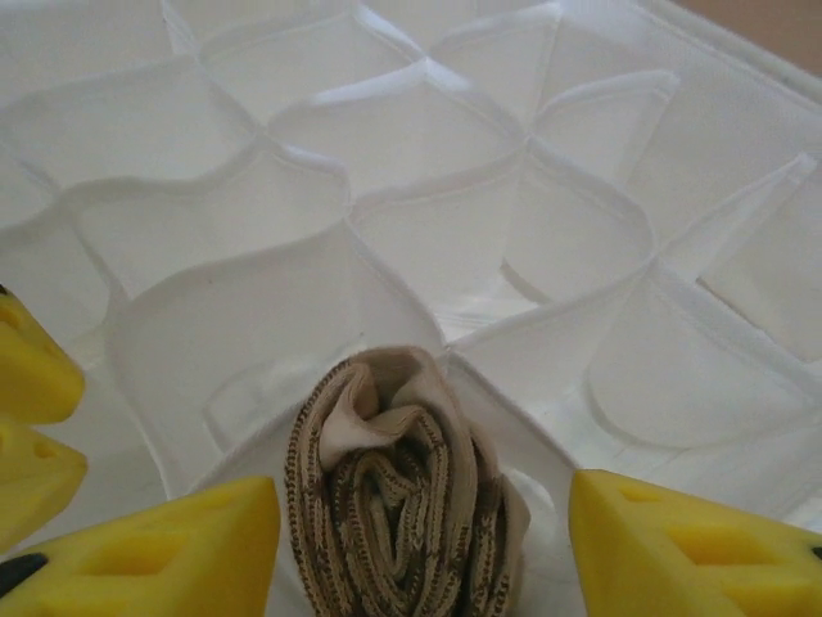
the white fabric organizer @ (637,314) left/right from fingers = right: 10.9cm
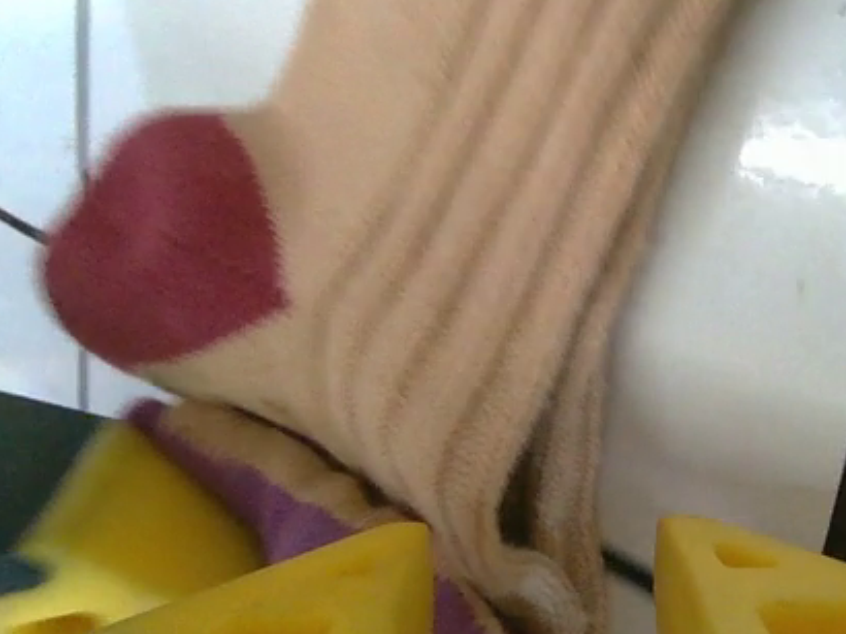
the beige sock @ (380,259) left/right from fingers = left: 2.4cm
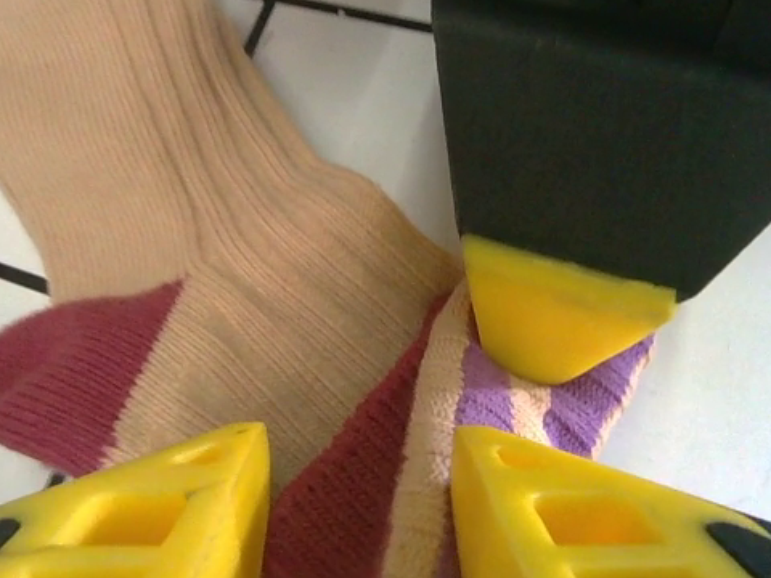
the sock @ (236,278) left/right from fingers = left: 3.0cm
